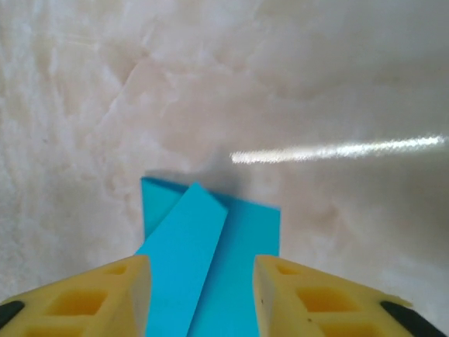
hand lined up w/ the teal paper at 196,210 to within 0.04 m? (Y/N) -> Y.
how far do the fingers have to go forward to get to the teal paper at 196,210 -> 5.6 cm.
